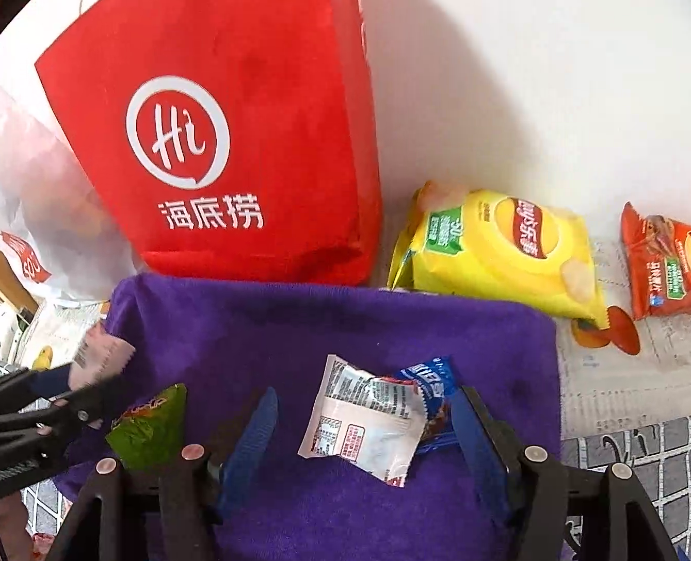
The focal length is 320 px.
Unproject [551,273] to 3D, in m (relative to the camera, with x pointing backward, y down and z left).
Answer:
(-0.208, -0.008, -0.157)

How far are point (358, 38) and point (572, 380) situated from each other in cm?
27.2

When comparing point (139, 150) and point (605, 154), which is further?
point (605, 154)

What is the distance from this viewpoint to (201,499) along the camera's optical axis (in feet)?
0.18

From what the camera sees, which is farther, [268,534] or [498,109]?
[498,109]

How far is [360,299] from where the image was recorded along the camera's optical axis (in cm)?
21.4

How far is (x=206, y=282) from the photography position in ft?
0.79

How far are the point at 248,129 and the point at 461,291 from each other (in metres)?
0.18

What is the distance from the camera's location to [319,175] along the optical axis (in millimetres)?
172

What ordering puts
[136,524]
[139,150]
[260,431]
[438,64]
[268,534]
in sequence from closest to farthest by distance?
[136,524]
[260,431]
[268,534]
[139,150]
[438,64]

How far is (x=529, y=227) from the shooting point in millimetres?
228

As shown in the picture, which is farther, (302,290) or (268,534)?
(302,290)

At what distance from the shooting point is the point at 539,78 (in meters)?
0.19

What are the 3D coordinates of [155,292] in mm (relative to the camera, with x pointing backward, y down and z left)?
(-250, 7, 171)

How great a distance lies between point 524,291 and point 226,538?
26.7cm

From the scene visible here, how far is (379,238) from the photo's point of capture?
262 millimetres

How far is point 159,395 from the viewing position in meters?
0.19

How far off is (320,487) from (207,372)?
0.399ft

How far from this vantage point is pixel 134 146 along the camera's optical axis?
0.17 m

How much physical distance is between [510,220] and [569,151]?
106 millimetres

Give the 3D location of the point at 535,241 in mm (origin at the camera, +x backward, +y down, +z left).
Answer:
(-222, -35, -151)

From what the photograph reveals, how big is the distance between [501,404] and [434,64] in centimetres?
25.4

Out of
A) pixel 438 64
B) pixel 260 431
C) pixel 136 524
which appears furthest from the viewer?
pixel 438 64
